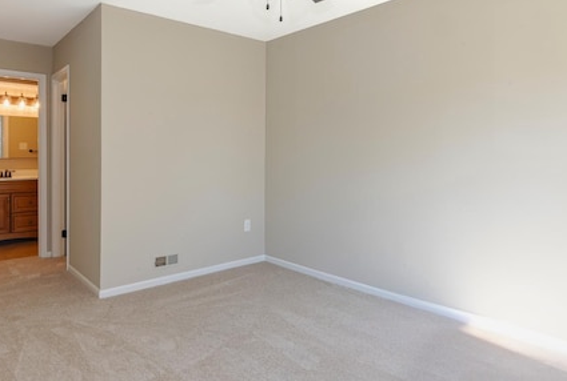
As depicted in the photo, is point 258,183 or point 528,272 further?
point 258,183

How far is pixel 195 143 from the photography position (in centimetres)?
395

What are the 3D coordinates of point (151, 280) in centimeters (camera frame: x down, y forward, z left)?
(82, 368, 122)

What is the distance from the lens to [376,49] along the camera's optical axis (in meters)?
3.43

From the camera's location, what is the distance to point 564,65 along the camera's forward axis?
2.53m

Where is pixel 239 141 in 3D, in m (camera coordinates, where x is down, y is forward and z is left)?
(-0.54, 4.33, 0.49)

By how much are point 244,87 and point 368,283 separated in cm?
238

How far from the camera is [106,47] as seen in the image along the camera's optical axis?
3261mm

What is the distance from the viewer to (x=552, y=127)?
2596 mm

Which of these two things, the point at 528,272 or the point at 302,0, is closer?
the point at 528,272

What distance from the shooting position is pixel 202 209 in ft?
13.3

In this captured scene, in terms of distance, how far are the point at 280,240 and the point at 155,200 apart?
4.78ft

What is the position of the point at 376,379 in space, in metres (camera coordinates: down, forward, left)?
(1.03, 2.30, -0.50)

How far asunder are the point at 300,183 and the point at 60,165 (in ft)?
9.25

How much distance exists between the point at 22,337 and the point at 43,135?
2689mm

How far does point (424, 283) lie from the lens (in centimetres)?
327

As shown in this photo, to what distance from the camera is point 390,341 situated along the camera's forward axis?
8.99 ft

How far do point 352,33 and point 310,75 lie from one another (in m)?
0.61

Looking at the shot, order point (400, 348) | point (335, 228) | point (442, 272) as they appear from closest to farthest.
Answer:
point (400, 348) → point (442, 272) → point (335, 228)

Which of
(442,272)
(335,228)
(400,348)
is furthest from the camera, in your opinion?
(335,228)

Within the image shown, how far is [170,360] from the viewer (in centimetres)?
240

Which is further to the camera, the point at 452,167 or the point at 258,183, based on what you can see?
the point at 258,183

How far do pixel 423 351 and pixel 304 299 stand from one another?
1093mm
